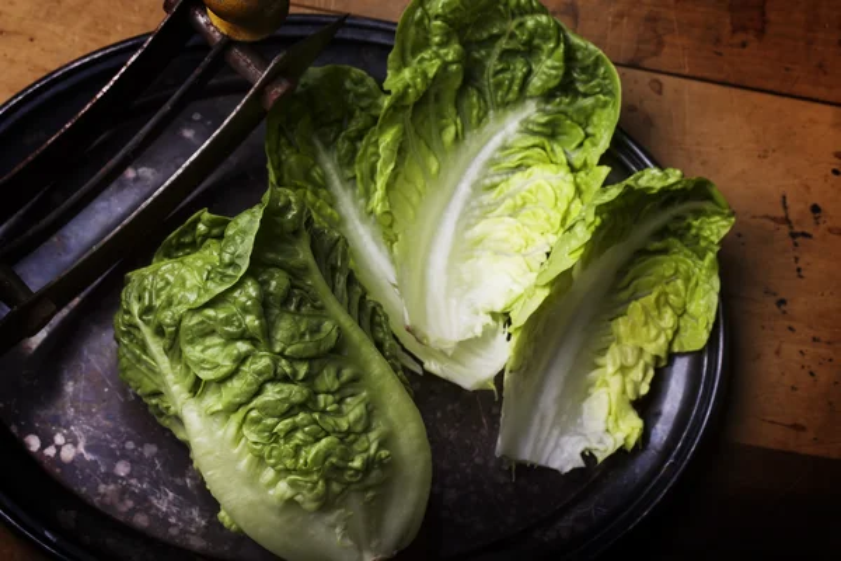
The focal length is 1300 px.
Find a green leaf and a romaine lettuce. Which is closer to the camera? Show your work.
Green leaf: at (613, 316), depth: about 51.0 cm
Romaine lettuce: at (278, 382), depth: about 43.4 cm
Depths: 43.4 < 51.0
Closer: romaine lettuce
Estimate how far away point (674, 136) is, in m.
0.560
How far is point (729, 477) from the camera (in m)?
0.518
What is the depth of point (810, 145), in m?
0.565
